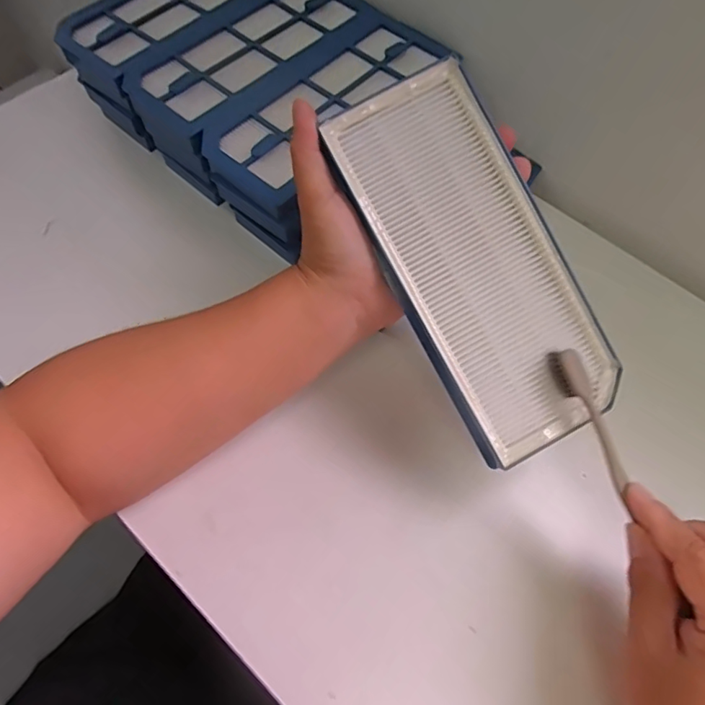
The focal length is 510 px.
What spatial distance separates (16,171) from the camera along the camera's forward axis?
1.783 feet

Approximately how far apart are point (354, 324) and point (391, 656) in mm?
181

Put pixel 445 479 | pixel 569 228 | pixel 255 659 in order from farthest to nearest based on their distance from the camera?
pixel 569 228
pixel 445 479
pixel 255 659

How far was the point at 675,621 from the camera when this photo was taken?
229 mm

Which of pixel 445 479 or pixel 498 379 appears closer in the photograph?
pixel 498 379

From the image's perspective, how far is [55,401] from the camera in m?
0.252

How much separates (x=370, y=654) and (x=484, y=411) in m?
0.146

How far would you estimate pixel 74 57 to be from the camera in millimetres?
407

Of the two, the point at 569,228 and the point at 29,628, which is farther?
the point at 569,228

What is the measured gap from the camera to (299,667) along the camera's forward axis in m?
0.278

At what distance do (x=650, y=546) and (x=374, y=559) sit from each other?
0.145 m

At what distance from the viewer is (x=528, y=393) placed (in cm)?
27.3

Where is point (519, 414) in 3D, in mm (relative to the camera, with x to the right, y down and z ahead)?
(88, 33, 272)

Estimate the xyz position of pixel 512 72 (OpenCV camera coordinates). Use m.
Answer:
(0.187, -0.327, 0.600)

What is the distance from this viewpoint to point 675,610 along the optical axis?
229 millimetres

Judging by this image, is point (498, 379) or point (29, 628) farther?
point (29, 628)

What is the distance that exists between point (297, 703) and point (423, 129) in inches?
12.18

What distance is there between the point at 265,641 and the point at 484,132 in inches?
11.76

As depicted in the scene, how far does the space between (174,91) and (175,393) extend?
0.239 metres

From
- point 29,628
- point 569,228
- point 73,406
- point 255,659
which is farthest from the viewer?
point 569,228

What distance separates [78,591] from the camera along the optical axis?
0.495 m

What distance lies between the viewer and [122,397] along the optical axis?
258mm

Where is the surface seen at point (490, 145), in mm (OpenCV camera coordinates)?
(73, -109, 272)
